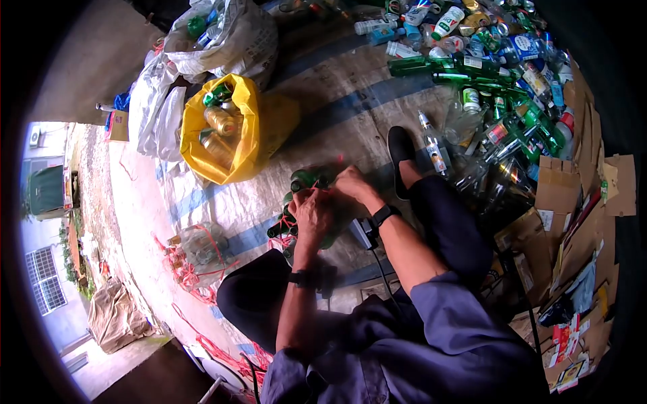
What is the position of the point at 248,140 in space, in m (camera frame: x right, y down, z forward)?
(-0.259, -0.180, 0.544)

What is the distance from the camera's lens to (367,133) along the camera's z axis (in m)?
0.715

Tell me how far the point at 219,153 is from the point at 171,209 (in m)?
0.647

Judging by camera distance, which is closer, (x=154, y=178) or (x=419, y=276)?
(x=419, y=276)

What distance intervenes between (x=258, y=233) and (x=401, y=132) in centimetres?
67.1

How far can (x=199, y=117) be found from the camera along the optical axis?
600 millimetres

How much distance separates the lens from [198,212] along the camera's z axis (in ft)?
2.795

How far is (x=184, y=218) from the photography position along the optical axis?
2.858 feet

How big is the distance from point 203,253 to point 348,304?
2.082 feet

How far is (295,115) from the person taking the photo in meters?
0.710

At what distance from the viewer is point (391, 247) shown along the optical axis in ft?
1.153

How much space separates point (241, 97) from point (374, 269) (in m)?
0.766

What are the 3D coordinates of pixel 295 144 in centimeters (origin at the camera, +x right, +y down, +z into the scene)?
(-15.8, -21.8, 76.0)

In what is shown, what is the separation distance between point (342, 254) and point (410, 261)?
1.540 feet

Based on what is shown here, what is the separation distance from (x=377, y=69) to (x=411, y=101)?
18.7cm

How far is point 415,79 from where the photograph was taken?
67.5 cm

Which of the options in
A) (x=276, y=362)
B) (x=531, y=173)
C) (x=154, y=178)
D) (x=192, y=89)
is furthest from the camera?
(x=154, y=178)

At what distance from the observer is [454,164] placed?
0.662 meters

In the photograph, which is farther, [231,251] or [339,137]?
[231,251]

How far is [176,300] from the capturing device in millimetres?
988

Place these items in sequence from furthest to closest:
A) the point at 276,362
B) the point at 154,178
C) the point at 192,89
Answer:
1. the point at 154,178
2. the point at 192,89
3. the point at 276,362

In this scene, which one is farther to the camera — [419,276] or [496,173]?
[496,173]

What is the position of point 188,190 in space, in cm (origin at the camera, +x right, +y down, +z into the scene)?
(-77.9, -6.4, 87.9)
